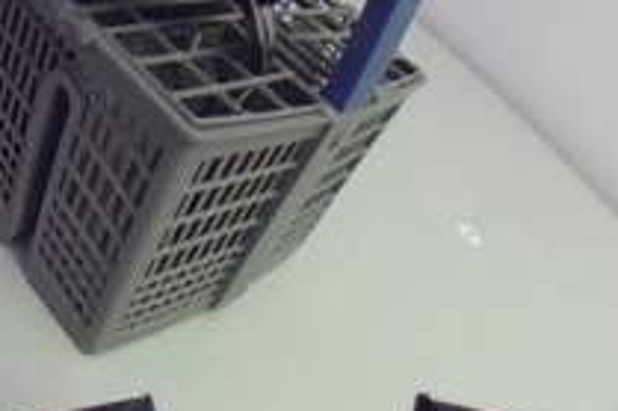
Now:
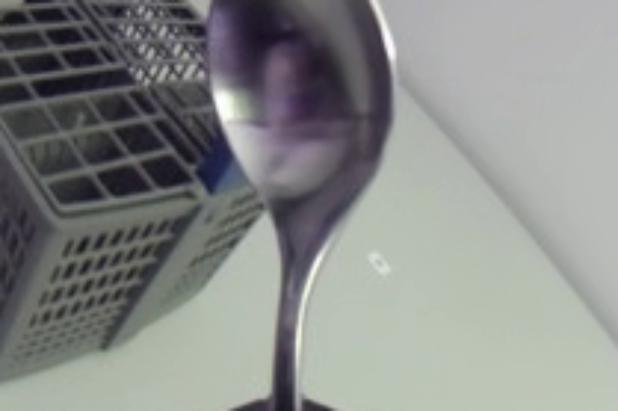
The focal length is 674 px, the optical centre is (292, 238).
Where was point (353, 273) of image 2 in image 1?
[445, 243]
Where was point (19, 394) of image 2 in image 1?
[124, 363]
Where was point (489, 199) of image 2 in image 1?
[563, 170]
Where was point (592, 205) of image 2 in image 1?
out of view
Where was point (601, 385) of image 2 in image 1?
out of view
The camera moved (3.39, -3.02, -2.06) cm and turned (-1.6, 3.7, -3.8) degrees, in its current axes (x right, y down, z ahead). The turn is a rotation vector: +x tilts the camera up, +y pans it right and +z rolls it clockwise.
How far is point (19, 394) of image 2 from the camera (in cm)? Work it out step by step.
In image 1: (124, 363)
Lens distortion: too large to triangulate
Estimated depth ≈ 27.5 cm
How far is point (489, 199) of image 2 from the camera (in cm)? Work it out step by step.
In image 1: (563, 170)
Lens distortion: too large to triangulate
Estimated depth ≈ 67.4 cm
